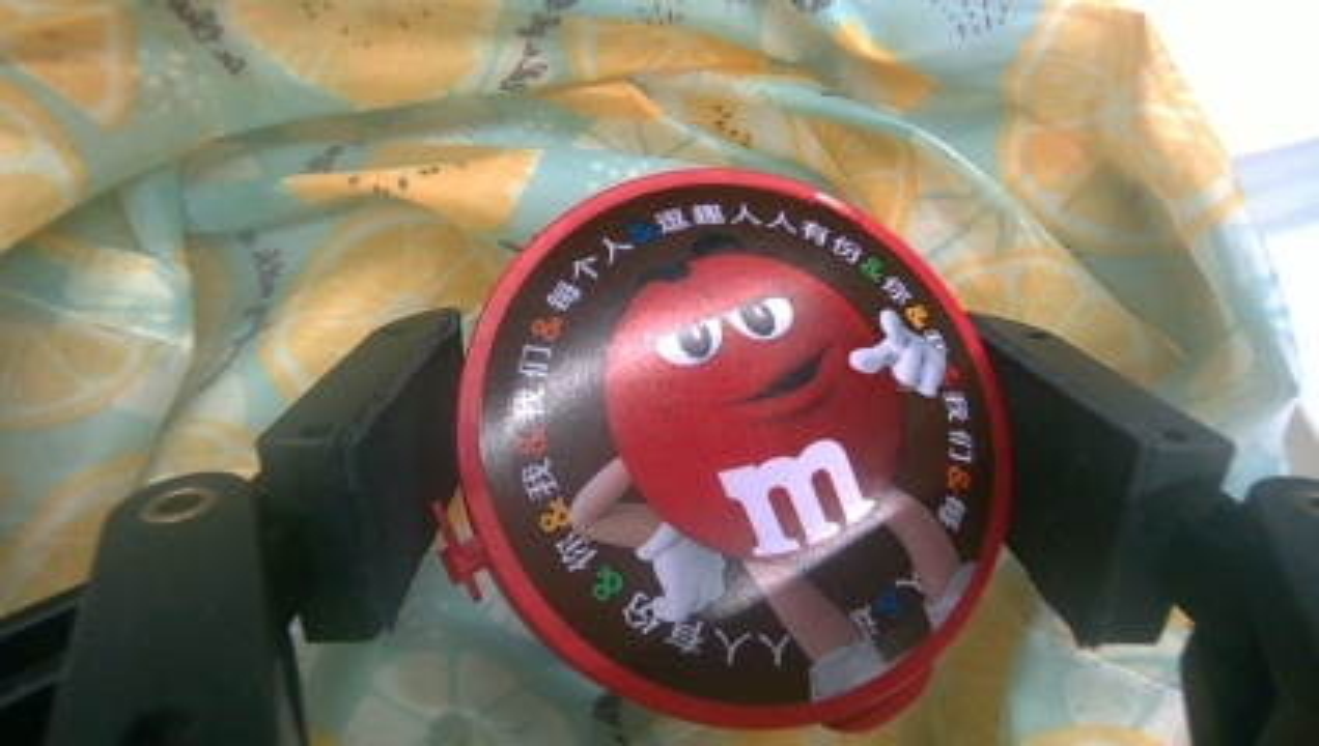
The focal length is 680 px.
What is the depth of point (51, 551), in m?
0.100
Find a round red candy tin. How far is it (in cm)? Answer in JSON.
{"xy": [735, 442], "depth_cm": 7.9}
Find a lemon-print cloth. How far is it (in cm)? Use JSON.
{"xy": [281, 225], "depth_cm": 13.8}
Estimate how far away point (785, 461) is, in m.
0.079
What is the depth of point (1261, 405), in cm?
10.2
